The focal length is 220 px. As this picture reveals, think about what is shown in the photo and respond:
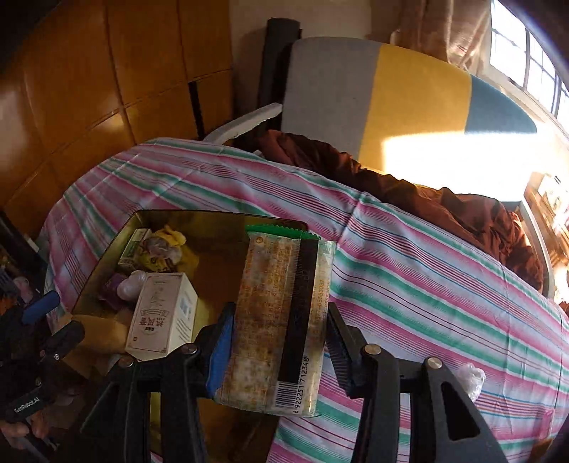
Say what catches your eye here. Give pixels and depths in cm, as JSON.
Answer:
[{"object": "striped bed", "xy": [426, 271], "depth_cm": 26.9}, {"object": "long snack packet", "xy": [280, 320], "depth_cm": 10.3}]

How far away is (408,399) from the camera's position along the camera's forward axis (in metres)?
0.167

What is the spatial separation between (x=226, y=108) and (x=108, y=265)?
1261 millimetres

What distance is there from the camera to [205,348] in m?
0.076

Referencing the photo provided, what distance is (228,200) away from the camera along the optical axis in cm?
37.5

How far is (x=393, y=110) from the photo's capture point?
615 millimetres

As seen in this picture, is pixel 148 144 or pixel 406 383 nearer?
pixel 406 383

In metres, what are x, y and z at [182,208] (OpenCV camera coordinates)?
(-0.180, -0.075, 0.372)

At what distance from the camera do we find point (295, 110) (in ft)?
2.687

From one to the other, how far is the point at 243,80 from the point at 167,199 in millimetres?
1171

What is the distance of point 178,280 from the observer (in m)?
0.214

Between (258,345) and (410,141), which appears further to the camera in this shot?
(410,141)

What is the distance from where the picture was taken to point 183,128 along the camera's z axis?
96.2 centimetres

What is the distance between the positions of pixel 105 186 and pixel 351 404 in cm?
74.0

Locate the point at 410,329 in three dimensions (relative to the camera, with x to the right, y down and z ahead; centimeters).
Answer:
(16.1, 9.9, 22.0)

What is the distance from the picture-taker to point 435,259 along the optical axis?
11.16 inches

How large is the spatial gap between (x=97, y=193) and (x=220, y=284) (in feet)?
1.718

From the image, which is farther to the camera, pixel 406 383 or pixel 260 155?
pixel 260 155
